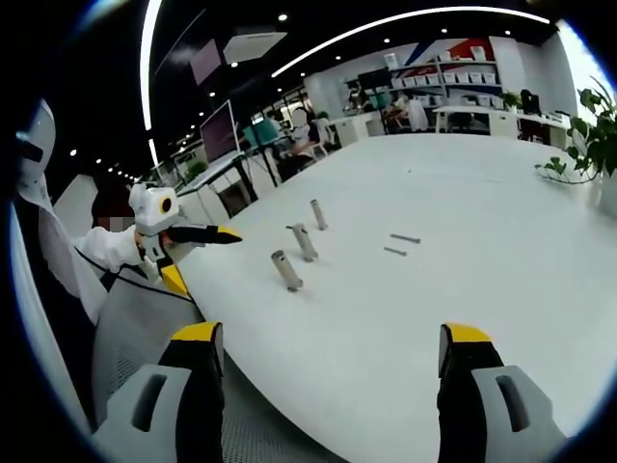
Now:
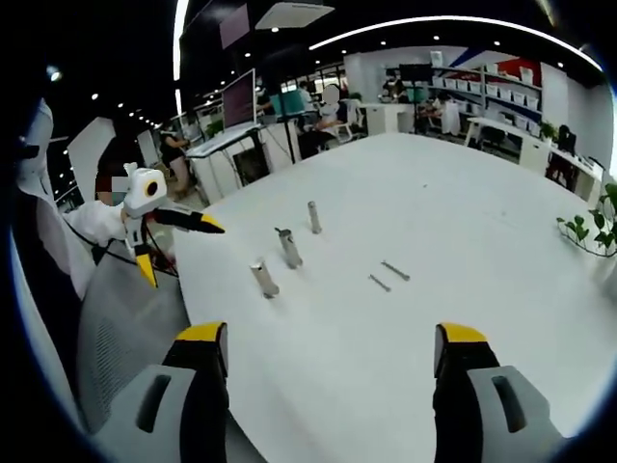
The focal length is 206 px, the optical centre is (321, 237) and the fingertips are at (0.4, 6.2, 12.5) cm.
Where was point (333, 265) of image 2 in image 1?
[347, 249]
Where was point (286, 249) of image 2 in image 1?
[301, 242]
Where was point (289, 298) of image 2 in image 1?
[313, 288]
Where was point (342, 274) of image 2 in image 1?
[358, 253]
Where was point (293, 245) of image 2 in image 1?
[307, 236]
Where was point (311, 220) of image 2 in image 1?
[316, 218]
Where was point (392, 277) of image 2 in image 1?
[405, 244]
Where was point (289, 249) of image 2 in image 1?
[304, 241]
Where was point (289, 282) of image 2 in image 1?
[309, 273]
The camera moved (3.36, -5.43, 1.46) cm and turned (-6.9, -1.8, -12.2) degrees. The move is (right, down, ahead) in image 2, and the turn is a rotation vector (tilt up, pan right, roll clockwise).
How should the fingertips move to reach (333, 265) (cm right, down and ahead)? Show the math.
Same point in image 1: (347, 249)
Lens distortion: small
Corrected for the turn = (347, 249) rotated by (6.9, 1.8, 12.2) degrees = (353, 230)
Parallax in y = 230 - 265 = -35 px
Pixels from centre = 230 - 237 = -7 px
Depth = (focal length * move down - pixels from centre * move ahead) / parallax = (206 * (-5.43) - (-7) * 1.46) / (-35) = (-1118.58 - (-10.22)) / (-35) = -1108.36 / (-35) = 31.7 cm
Right of the camera = (x - centre x) * depth / focal length = (333 - 321) * 31.7 / 206 = 1.8 cm
Down from the camera = (y - centre y) * depth / focal length = (265 - 237) * 31.7 / 206 = 4.3 cm
From the fingertips = (right, down, depth) - fingertips = (1.8, 4.3, 31.7) - (0.4, 6.2, 12.5) = (1.4, -1.9, 19.2) cm
Is that point where the fingertips would close? no
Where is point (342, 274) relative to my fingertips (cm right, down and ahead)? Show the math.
Same point in image 1: (358, 253)
Lens distortion: small
Corrected for the turn = (358, 253) rotated by (6.9, 1.8, 12.2) degrees = (363, 237)
Parallax in y = 237 - 274 = -37 px
Pixels from centre = 237 - 237 = 0 px
Depth = (focal length * move down - pixels from centre * move ahead) / parallax = (206 * (-5.43) - 0 * 1.46) / (-37) = (-1118.58 - 0) / (-37) = -1118.58 / (-37) = 30.2 cm
Right of the camera ≈ 3.2 cm
Down from the camera ≈ 5.6 cm
From the fingertips = (right, down, depth) - fingertips = (3.2, 5.6, 30.2) - (0.4, 6.2, 12.5) = (2.8, -0.6, 17.7) cm
Is that point where the fingertips would close? no
